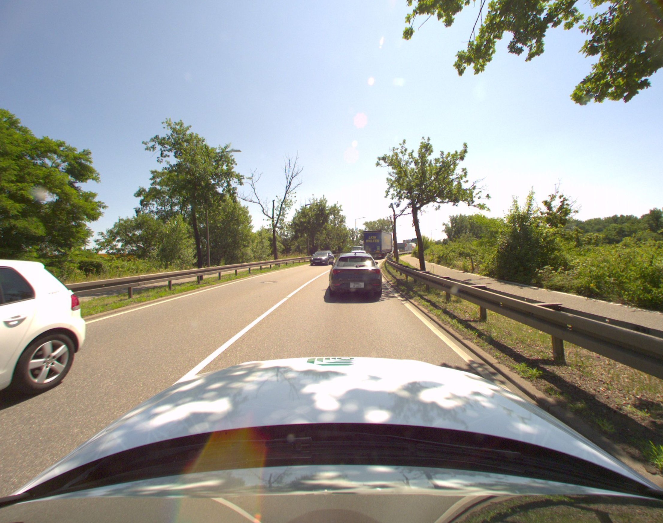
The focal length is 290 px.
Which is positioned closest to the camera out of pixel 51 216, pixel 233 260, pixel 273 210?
pixel 51 216

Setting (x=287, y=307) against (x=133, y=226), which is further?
(x=133, y=226)

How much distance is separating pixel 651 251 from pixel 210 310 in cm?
2425

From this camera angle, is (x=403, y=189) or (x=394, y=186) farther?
(x=394, y=186)

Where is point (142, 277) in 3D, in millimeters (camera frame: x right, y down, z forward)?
(-5833, 472, 8880)

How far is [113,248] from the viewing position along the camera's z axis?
98.8 feet

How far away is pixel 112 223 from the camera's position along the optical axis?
26841 millimetres

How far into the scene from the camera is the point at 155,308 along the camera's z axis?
25.3ft

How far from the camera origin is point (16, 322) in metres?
2.85

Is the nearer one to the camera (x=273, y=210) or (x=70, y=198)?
(x=70, y=198)

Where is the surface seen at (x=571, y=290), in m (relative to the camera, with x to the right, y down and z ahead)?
(6.70, 0.80, 8.29)

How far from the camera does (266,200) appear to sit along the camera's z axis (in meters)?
25.4

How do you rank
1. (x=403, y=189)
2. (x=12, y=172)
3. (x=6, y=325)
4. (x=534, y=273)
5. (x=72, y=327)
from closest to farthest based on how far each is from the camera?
1. (x=6, y=325)
2. (x=72, y=327)
3. (x=534, y=273)
4. (x=403, y=189)
5. (x=12, y=172)

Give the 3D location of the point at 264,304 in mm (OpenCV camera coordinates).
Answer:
(-1919, 1189, 8292)

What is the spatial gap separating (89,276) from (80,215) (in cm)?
1940

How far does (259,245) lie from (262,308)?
90.6 ft

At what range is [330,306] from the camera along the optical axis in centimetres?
790

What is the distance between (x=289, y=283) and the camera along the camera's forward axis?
13402mm

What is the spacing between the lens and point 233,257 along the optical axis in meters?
27.9

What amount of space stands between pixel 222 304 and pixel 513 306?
7128 millimetres

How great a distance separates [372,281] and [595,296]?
5.52 metres

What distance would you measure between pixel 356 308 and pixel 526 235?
7746 millimetres

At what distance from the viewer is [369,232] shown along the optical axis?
132ft
